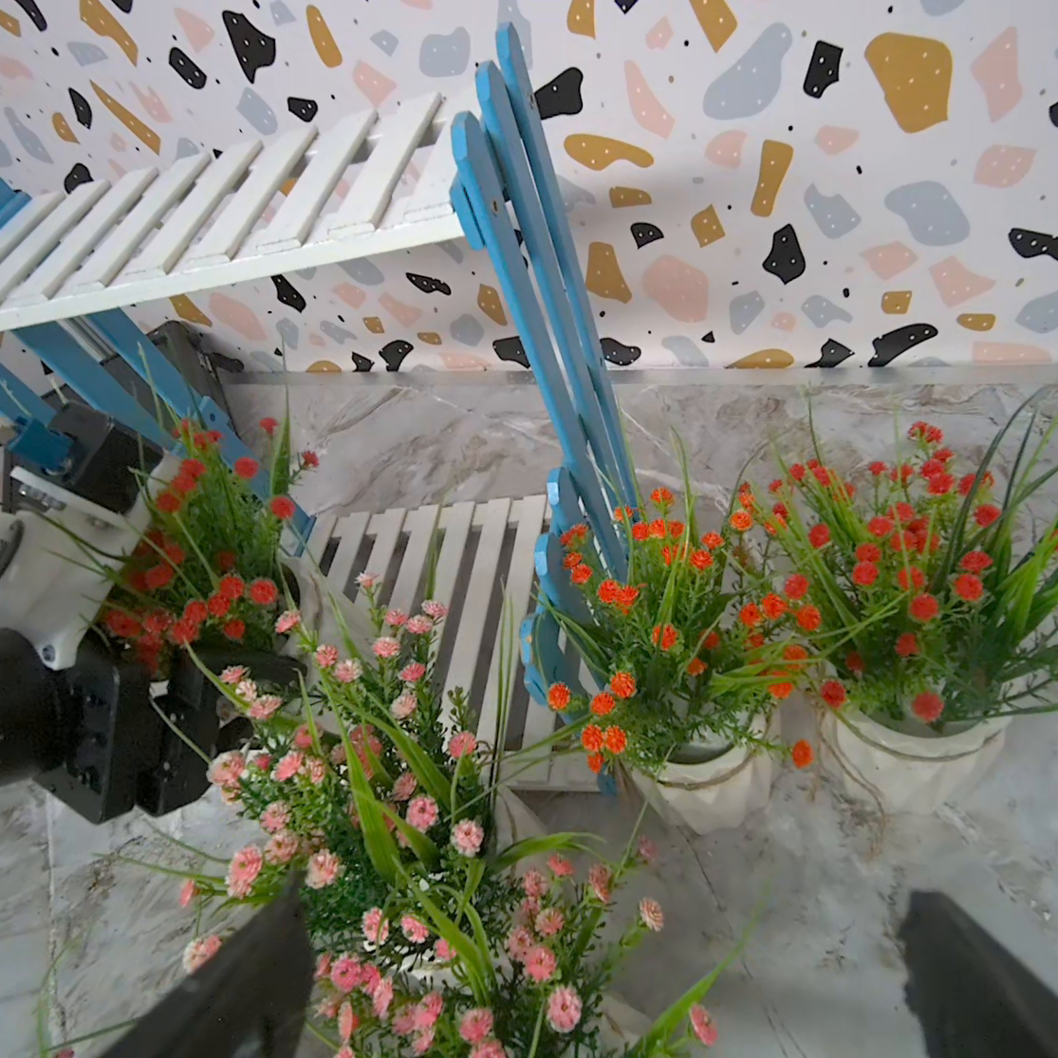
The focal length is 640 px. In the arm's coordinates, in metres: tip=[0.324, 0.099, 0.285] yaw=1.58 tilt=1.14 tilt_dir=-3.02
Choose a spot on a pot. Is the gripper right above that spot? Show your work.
Pot: at (923, 765)
Going straight down, the gripper lands at: (709, 1015)
Offset right in the picture ≈ 0.095 m
Offset up in the picture ≈ 0.094 m
Picture right, in the arm's axes = (cos(yaw), sin(yaw)) = (cos(1.58), sin(1.58)) = (-0.009, 1.000)
Picture up, in the arm's axes = (-sin(yaw), cos(yaw)) = (-1.000, -0.009)
Move = offset right × picture right + offset up × picture up = 0.095 × (-0.009, 1.000) + 0.094 × (-1.000, -0.009) = (-0.095, 0.094) m
New position = tip + move = (0.324, 0.099) + (-0.095, 0.094) = (0.229, 0.193) m
Distance to move = √((-0.095)² + 0.094²) = 0.134 m
Lined up (within 0.02 m)? 0.134 ≥ 0.02, so no
